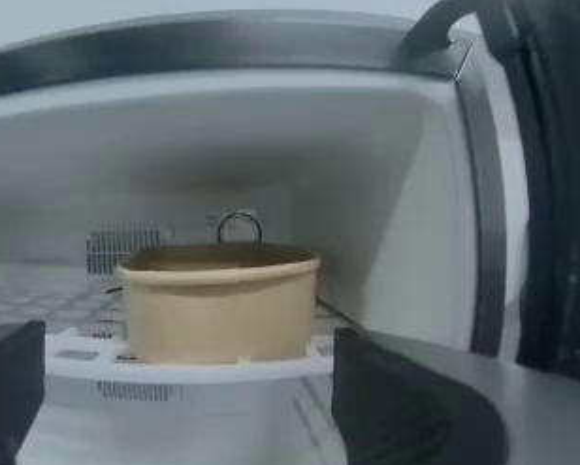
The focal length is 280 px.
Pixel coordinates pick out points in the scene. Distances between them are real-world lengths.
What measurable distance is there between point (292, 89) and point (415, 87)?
0.049 meters

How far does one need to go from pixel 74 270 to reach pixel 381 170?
29.2 cm

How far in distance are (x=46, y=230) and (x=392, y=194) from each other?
31.6cm

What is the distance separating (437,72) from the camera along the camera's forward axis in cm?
10.3

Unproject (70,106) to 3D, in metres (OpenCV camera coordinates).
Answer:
(-0.076, -0.046, 0.075)

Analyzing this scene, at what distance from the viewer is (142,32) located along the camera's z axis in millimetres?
76

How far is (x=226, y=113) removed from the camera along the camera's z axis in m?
0.105

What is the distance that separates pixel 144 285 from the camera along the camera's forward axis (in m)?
0.116

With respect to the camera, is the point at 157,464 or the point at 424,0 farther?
the point at 424,0

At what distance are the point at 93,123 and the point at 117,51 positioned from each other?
0.107 ft

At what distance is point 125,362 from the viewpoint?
111mm

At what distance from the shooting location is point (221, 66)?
86mm

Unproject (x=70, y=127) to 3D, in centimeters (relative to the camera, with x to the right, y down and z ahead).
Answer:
(-8.9, -4.4, 8.9)

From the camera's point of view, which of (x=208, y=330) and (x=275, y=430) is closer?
(x=208, y=330)

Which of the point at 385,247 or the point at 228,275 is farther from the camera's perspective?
the point at 385,247

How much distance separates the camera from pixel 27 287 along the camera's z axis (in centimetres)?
22.0

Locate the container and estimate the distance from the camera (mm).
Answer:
(219,304), 117 mm

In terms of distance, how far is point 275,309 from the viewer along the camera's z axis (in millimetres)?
128
